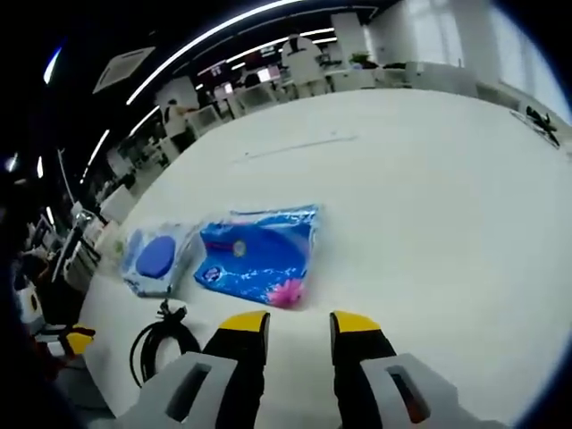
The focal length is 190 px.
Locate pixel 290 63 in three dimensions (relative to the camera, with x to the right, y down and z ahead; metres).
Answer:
(-0.057, -2.033, 1.788)

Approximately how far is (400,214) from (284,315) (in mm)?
150

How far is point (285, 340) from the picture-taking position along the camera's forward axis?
0.129 m

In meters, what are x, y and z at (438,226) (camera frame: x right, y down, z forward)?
(0.145, 0.004, 0.151)

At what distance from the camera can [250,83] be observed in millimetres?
1730

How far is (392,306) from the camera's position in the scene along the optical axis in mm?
122

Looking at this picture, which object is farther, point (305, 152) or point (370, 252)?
point (305, 152)

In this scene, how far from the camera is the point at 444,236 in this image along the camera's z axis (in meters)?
0.142

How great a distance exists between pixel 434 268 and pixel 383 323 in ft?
0.217

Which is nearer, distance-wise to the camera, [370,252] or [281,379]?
[281,379]

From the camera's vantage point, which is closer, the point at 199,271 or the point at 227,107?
the point at 199,271

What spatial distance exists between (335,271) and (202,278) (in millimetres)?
141

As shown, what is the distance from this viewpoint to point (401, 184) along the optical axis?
0.205 metres

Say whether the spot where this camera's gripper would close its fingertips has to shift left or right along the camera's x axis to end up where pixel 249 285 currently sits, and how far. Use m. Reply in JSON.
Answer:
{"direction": "left", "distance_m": 0.054}

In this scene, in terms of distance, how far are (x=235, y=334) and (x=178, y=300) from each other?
161 millimetres

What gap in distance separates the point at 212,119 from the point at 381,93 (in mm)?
2500

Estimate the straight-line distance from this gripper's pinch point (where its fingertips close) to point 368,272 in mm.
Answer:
57

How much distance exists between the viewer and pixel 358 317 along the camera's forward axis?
0.092 metres

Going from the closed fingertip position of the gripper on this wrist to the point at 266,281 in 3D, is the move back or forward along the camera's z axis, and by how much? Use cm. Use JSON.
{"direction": "forward", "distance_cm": 3.9}

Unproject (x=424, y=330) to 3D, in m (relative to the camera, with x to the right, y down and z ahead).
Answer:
(0.096, 0.079, 0.099)

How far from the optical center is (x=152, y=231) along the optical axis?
293 mm

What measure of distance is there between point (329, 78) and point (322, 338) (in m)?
3.020

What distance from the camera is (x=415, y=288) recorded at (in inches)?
4.88

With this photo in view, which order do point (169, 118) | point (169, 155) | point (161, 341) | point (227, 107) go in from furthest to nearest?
point (169, 155)
point (227, 107)
point (169, 118)
point (161, 341)

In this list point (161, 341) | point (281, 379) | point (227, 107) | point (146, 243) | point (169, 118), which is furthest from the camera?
point (227, 107)

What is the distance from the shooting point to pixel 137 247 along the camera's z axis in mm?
272

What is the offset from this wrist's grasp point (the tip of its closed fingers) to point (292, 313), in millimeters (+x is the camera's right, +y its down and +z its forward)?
(-13, 19, 16)
